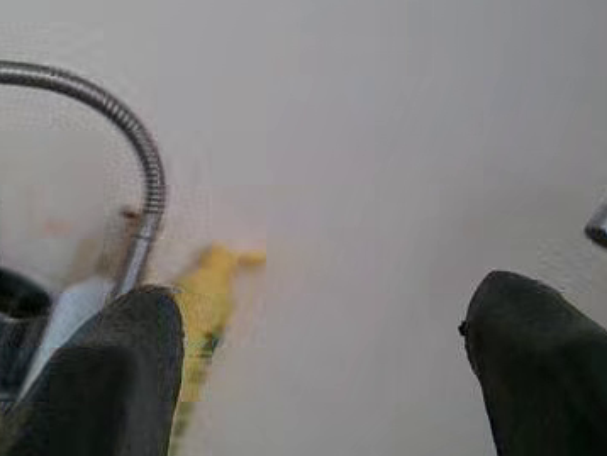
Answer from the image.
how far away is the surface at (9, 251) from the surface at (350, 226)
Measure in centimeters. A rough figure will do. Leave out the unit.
29

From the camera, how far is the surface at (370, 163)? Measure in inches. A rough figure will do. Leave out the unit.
24

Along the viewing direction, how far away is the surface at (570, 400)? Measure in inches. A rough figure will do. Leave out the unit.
3

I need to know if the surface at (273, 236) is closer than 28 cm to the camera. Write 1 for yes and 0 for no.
0

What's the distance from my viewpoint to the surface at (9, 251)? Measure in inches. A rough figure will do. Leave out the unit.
22

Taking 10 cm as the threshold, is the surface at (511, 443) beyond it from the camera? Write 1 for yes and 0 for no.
0

